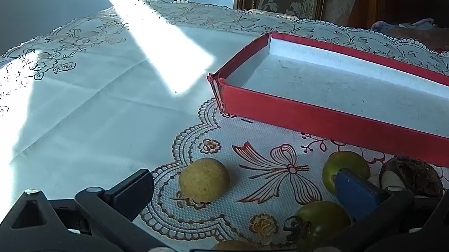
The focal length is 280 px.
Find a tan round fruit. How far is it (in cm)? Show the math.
Pixel: (203, 179)
Edges: (181, 193), (227, 169)
Size in the image = sqrt((227 - 181)^2 + (193 - 169)^2) = 52 px
Actual size ≈ 3.2 cm
Depth = focal length * actual size / size in the image = 280 * 3.2 / 52 = 17.2 cm
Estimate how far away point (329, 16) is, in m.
1.179
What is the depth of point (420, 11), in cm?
137.5
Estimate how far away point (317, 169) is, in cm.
20.9
